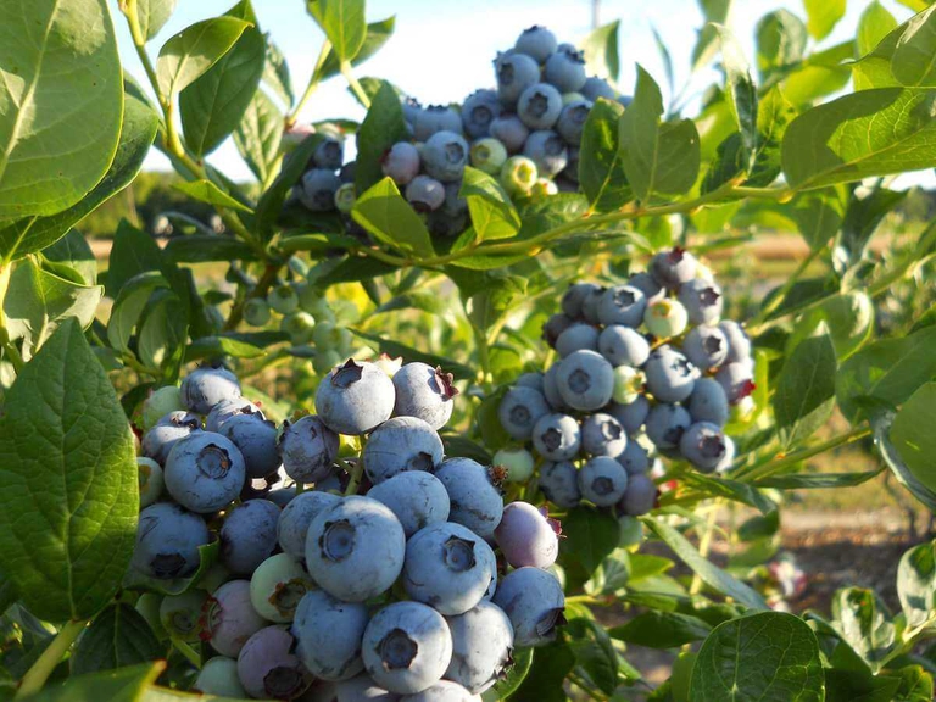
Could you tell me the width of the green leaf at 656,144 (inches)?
That'd be about 0.8 inches.
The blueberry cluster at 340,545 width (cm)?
My estimate is 8.0 centimetres.
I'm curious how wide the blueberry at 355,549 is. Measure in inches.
About 0.7 inches.
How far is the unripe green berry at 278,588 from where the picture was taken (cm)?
Somewhere near 23.1 centimetres.
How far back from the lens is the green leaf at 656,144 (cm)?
About 33.5 centimetres.
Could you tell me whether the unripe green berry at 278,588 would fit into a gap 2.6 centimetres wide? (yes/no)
yes
